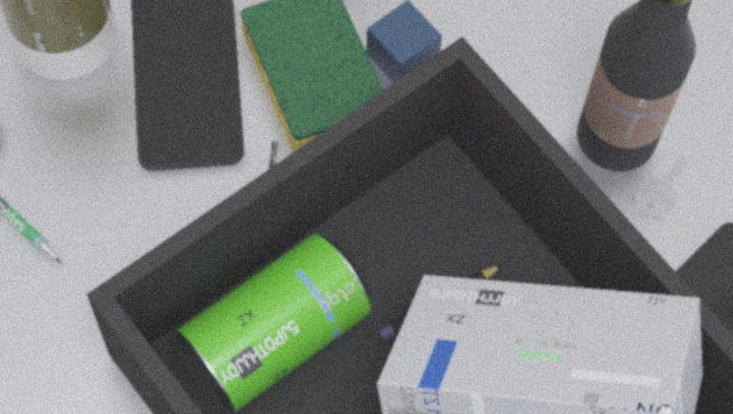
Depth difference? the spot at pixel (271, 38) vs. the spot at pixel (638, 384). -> Subtracting the depth of the spot at pixel (638, 384) from that of the spot at pixel (271, 38) gives 25 cm.
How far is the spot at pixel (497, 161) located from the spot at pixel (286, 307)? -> The real-world distance between the spot at pixel (497, 161) and the spot at pixel (286, 307) is approximately 19 cm.
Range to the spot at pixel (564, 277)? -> The z-distance from the camera to the spot at pixel (564, 277) is 117 cm.
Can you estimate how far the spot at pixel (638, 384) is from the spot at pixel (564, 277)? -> From the spot at pixel (564, 277) to the spot at pixel (638, 384) it is 22 cm.
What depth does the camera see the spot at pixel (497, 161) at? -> The spot at pixel (497, 161) is at a depth of 116 cm.
